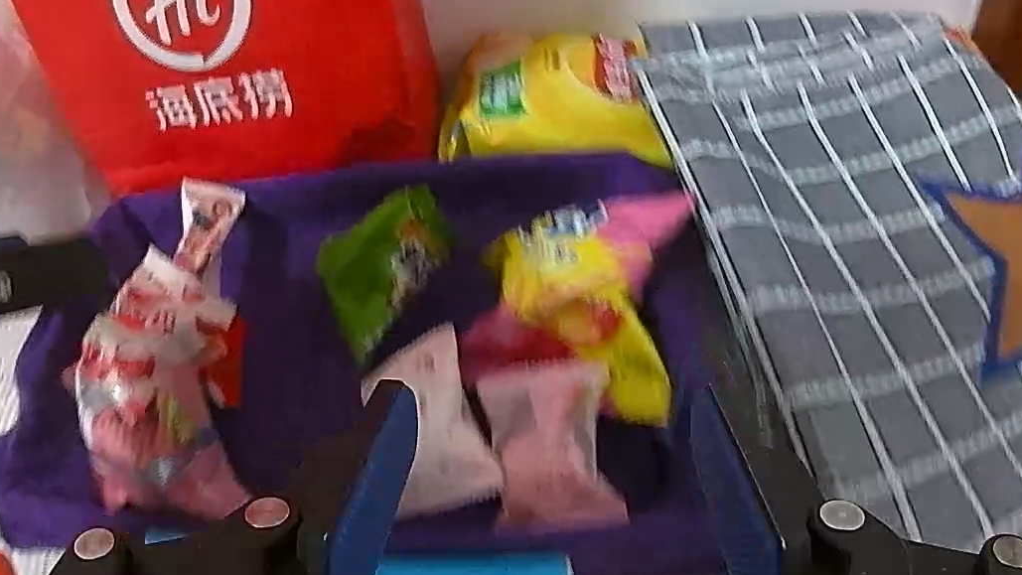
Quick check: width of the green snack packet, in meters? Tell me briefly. The green snack packet measures 0.045 metres across.
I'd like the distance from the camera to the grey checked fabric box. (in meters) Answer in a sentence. From where the picture was taken, the grey checked fabric box is about 0.333 metres away.
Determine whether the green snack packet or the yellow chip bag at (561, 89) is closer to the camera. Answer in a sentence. Between the green snack packet and the yellow chip bag at (561, 89), the one more in the foreground is the green snack packet.
